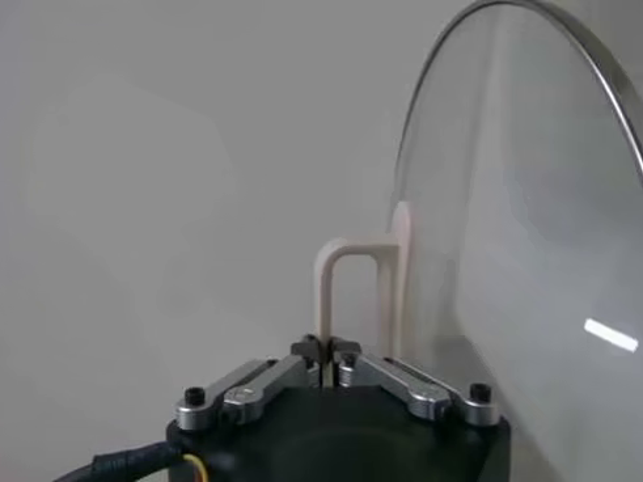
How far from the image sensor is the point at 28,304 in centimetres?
60.9

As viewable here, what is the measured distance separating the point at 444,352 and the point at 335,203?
0.276 meters

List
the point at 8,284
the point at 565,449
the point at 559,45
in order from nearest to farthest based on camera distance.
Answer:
the point at 565,449 < the point at 559,45 < the point at 8,284

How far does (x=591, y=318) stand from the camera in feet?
1.033

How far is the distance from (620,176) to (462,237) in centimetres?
28.6

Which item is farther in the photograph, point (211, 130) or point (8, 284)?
point (8, 284)

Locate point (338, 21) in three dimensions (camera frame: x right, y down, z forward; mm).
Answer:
(20, -265, 522)

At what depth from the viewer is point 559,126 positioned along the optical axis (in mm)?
367

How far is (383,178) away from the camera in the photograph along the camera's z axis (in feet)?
1.891

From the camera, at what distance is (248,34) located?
52.3cm

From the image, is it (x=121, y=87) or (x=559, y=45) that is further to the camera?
(x=121, y=87)

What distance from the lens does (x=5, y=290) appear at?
0.600m

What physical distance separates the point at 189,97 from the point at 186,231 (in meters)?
0.177

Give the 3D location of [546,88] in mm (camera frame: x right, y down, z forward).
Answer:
(200, -135, 391)

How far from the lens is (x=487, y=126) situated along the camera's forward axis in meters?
0.511

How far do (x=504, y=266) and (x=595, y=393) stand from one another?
169 mm

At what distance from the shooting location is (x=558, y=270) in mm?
359

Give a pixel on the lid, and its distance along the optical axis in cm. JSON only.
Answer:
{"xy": [546, 250], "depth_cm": 37.8}
